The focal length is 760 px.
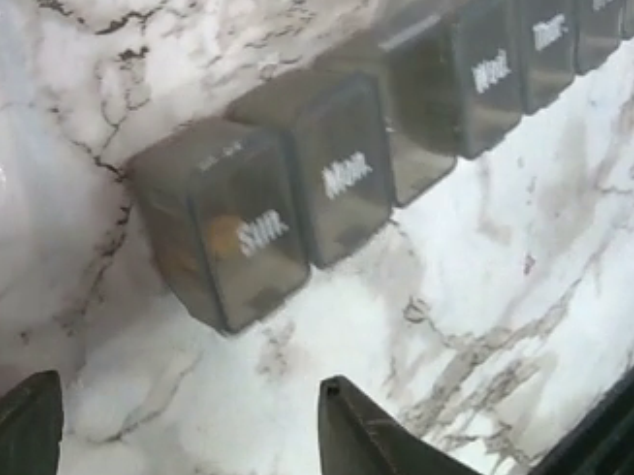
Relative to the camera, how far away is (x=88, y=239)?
0.15 metres

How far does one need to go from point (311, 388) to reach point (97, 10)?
0.398 feet

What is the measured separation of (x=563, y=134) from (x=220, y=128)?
17.3cm

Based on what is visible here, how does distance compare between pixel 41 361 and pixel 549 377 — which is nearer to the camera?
pixel 41 361

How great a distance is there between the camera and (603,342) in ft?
1.21

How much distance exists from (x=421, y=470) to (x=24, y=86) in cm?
9.7

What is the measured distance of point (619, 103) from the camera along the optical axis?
1.048 ft

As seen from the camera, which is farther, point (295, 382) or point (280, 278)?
point (295, 382)

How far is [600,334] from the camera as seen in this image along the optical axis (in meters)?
0.36

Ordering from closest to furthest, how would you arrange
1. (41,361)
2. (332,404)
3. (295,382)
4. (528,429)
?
1. (332,404)
2. (41,361)
3. (295,382)
4. (528,429)

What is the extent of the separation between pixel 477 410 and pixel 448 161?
0.13 m

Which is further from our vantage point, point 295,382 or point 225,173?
point 295,382

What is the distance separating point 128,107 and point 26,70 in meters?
0.02

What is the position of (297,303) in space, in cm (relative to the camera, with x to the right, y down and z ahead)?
(-0.6, 1.8, 20.6)

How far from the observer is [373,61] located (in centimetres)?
17.4

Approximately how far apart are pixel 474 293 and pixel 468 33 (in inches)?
4.15

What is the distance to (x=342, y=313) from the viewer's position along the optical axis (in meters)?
0.22

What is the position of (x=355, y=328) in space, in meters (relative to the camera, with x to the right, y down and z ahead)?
(0.011, 0.027, 0.227)

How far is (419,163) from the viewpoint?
0.645ft

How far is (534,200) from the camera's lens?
0.943 feet

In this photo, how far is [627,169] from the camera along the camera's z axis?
13.38 inches

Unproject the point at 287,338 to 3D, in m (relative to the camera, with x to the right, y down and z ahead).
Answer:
(-0.008, 0.027, 0.206)

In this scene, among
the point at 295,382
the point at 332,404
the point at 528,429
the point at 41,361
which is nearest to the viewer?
the point at 332,404
